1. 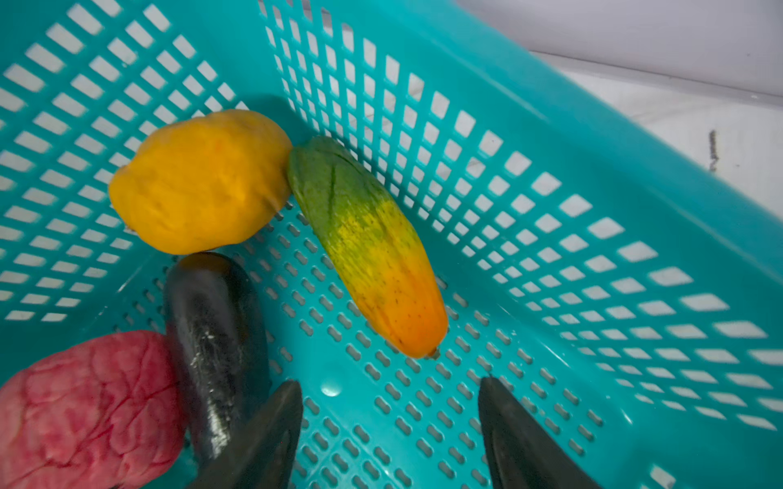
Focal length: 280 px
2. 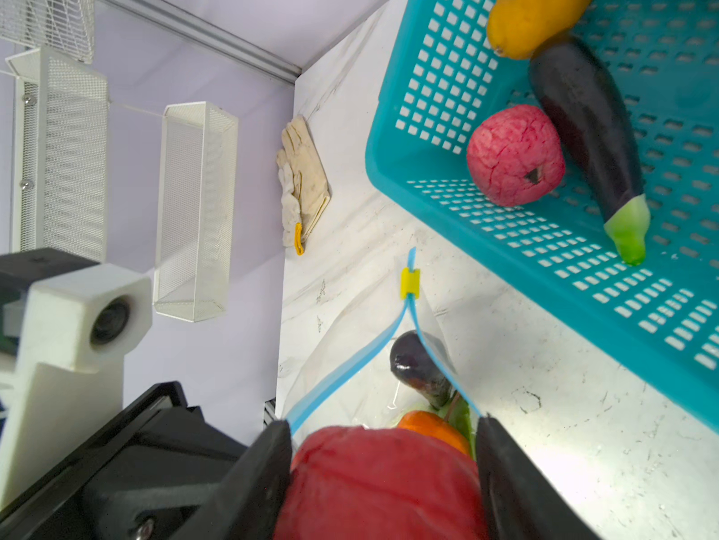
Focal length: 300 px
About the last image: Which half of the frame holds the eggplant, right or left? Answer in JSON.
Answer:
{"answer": "right"}
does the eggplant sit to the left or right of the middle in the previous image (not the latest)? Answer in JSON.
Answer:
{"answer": "left"}
